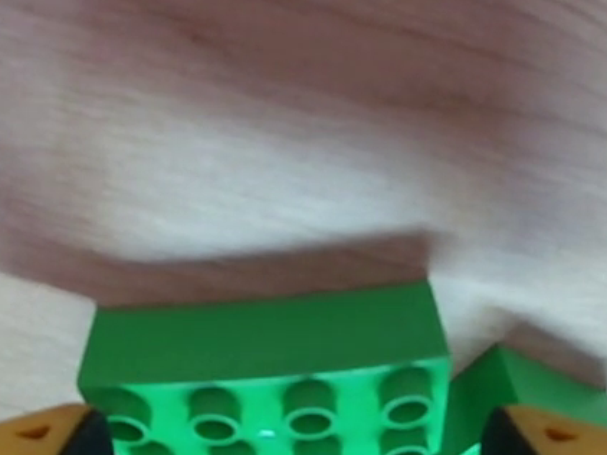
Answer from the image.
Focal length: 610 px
> Looking at the image, how far left or right of the fingertips is the green brick near column 320, row 383? Reply in plain English.
0.2 centimeters right, more or less.
> how much further does the gripper need to advance to be level with the green brick near column 320, row 383
Reply in plain English.
0.6 centimeters from the fingertips.
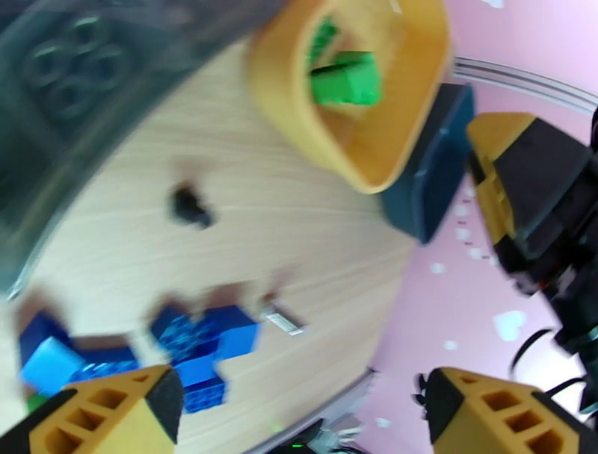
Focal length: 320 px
> Looking at the image, how far left or right of the fingertips is the small green lego near column 351, row 81? Reply in plain English.
3.4 centimeters right, more or less.
> how much further does the gripper need to advance to be level with the small green lego near column 351, row 81
Reply in plain English.
16.7 centimeters from the fingertips.
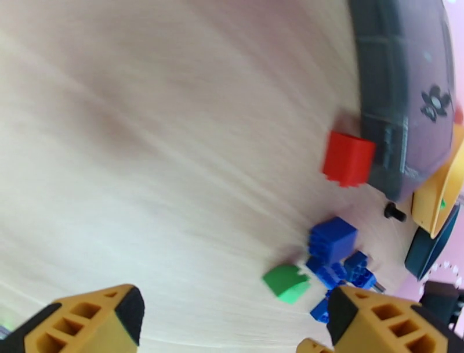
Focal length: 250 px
> Looking at the image, how far left or right of the fingertips is the small green lego near column 289, row 284? Reply in plain English.
5.0 centimeters right, more or less.
> how much further does the gripper need to advance to be level with the blue brick near column 332, row 238
Reply in plain English.
10.7 centimeters from the fingertips.
